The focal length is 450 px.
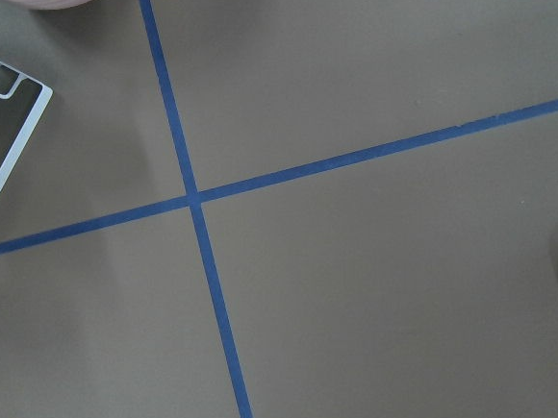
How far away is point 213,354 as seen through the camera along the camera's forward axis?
37.6 centimetres

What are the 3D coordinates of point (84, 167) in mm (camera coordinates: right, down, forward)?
(-170, -36, 387)

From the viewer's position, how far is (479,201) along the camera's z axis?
37.9 cm

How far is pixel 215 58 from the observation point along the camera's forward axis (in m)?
0.391

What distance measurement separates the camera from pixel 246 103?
0.388 metres

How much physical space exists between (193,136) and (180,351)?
0.601 ft

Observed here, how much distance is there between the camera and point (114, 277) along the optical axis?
0.381m

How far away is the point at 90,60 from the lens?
0.393 m

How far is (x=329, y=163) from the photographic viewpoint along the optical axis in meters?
0.383

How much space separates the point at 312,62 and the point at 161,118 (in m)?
0.140

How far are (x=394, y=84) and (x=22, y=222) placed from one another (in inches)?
13.56

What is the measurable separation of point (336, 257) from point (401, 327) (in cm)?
7.9

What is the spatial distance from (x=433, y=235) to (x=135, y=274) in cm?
25.5

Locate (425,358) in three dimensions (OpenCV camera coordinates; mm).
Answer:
(121, 124, 372)

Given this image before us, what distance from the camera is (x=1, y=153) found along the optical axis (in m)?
0.383

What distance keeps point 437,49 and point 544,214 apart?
0.166 m

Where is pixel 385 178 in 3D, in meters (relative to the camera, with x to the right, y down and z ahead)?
(0.090, -0.026, 0.382)

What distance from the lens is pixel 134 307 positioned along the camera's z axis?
380 millimetres
